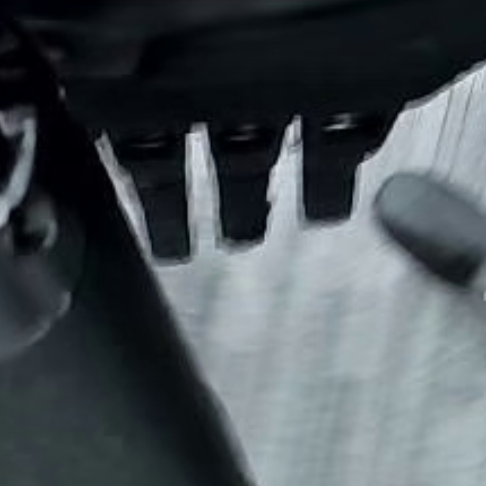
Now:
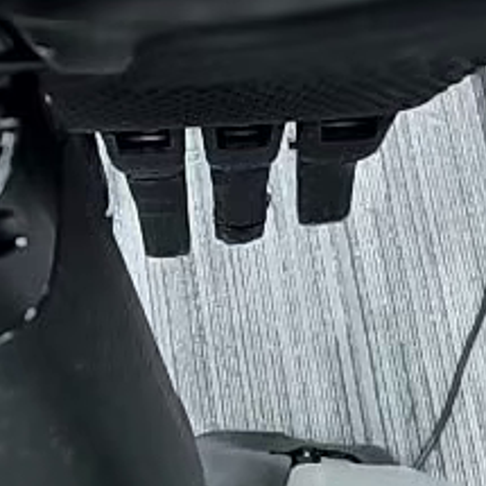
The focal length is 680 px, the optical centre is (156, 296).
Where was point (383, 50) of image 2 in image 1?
on the gripper
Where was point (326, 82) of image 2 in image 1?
on the gripper
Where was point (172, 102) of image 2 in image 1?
on the gripper
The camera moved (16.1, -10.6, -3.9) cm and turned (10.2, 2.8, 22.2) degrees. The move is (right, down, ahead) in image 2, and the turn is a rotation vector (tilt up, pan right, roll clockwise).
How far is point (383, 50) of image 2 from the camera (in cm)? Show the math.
Match in image 1: it moves with the camera, so can't triangulate
Depth by eye ~ 6.2 cm
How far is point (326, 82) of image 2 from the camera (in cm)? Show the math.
Match in image 1: it moves with the camera, so can't triangulate
Depth by eye ~ 6.9 cm
